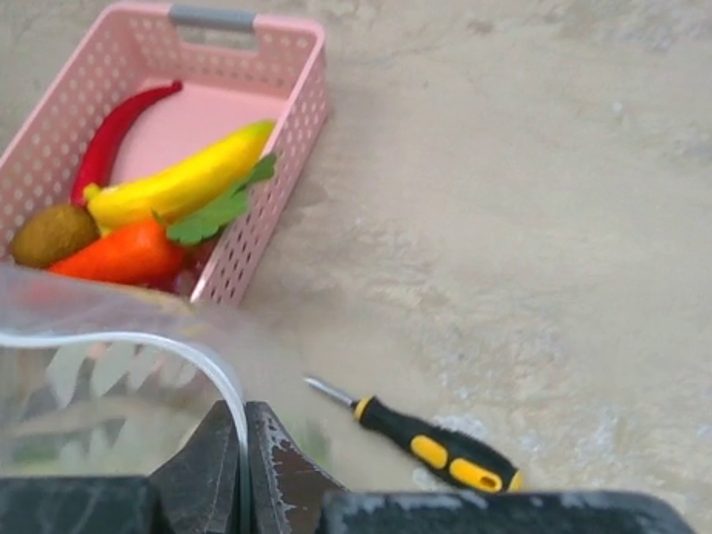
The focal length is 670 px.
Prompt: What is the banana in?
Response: The banana is in a pink basket with small holes.

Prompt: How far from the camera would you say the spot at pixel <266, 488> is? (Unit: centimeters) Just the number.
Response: 8.9

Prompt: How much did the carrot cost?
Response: Can't tell from the photo.

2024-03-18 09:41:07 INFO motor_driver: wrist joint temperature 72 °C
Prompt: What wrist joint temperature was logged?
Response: 72 °C

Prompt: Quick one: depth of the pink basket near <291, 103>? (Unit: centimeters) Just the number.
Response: 46.9

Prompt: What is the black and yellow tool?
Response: It is a screwdriver.

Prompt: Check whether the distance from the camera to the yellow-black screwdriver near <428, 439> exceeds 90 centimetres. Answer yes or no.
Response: no

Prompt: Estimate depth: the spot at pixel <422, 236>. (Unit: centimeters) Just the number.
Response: 50.4

